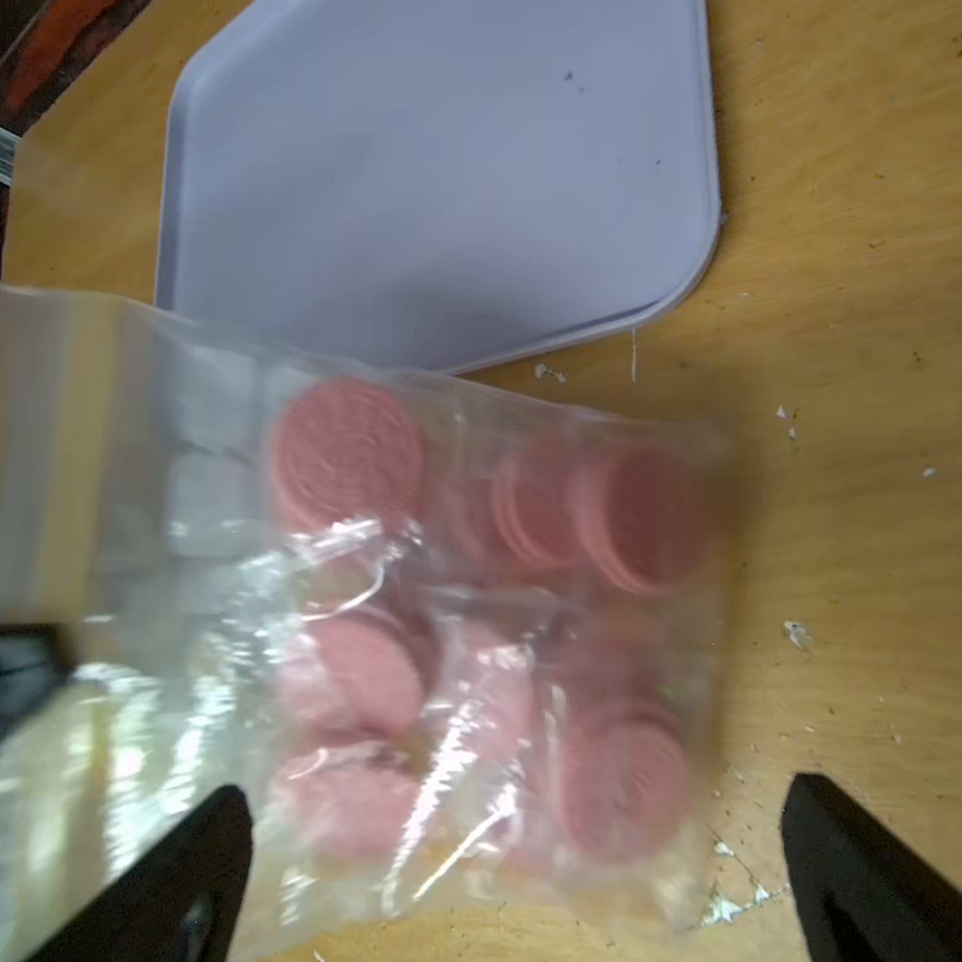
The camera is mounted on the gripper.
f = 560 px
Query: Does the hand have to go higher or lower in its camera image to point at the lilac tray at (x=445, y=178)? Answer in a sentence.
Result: To line up on the lilac tray at (x=445, y=178), the camera view shows the gripper should go up.
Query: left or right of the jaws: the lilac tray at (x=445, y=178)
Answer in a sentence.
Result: Relative to the end effector, the lilac tray at (x=445, y=178) falls on the left.
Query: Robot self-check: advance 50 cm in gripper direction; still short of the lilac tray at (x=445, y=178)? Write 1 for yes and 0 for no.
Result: 0
